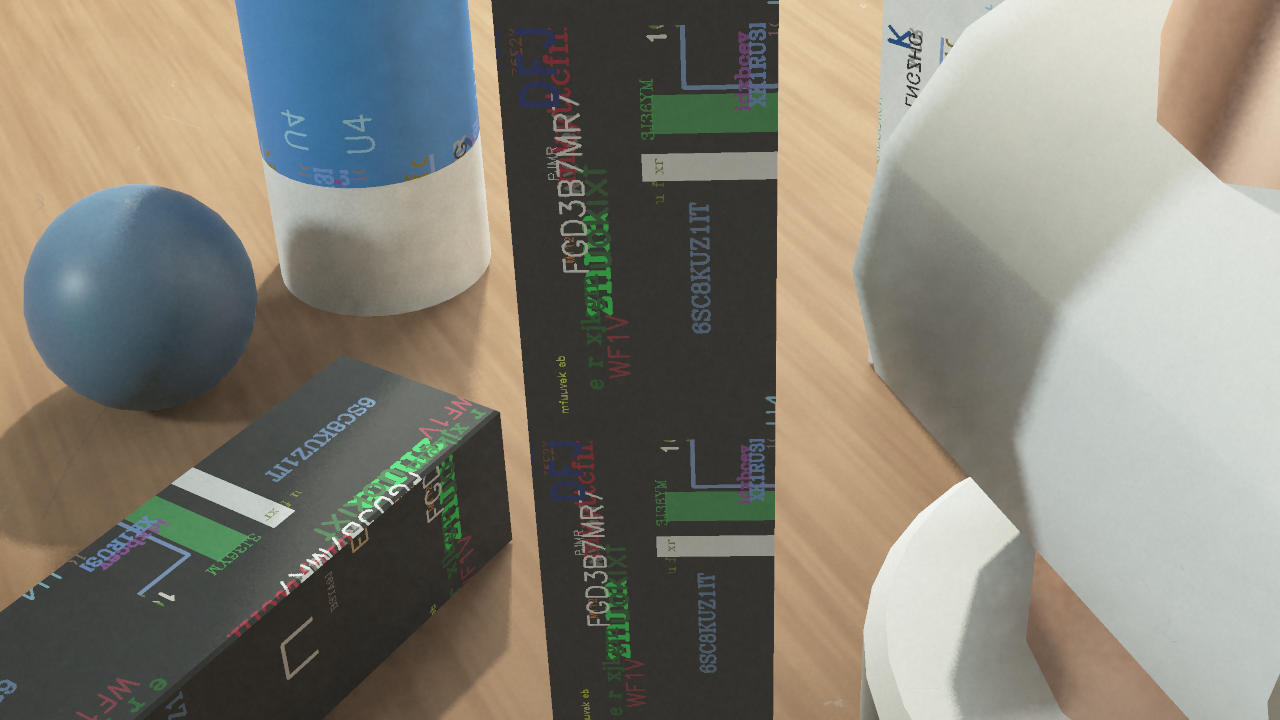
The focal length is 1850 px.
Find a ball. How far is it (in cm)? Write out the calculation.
Pixel: (140, 297)
Edges: (23, 297), (257, 297)
Apparent size = 257 - 23 = 234 px
Actual size ~ 5.5 cm
Depth = focal length * actual size / apparent size = 1850 * 5.5 / 234 = 43.5 cm
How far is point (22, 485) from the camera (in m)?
0.448
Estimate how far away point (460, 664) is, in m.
0.391
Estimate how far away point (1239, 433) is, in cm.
24.6
